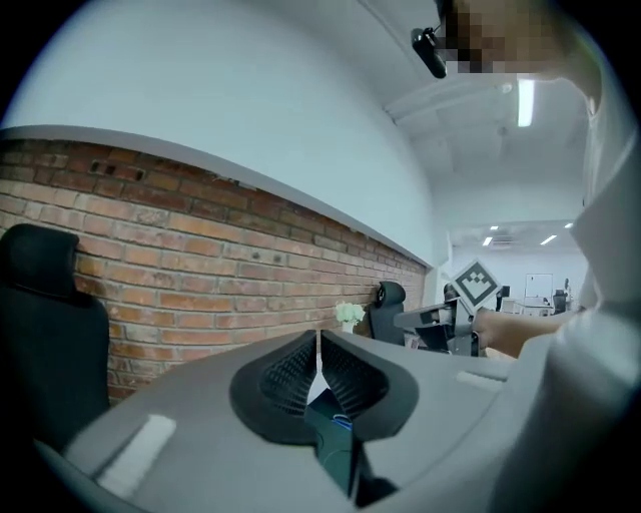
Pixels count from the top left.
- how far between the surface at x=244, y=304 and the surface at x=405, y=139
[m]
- 2.149 meters.
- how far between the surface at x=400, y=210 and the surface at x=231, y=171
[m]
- 1.090 meters.
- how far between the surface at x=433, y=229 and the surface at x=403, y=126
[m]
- 1.507 meters.
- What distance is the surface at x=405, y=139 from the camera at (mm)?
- 1362 millimeters.
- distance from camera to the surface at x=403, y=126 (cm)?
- 139.0 centimeters.
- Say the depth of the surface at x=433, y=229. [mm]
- 1966 millimeters.
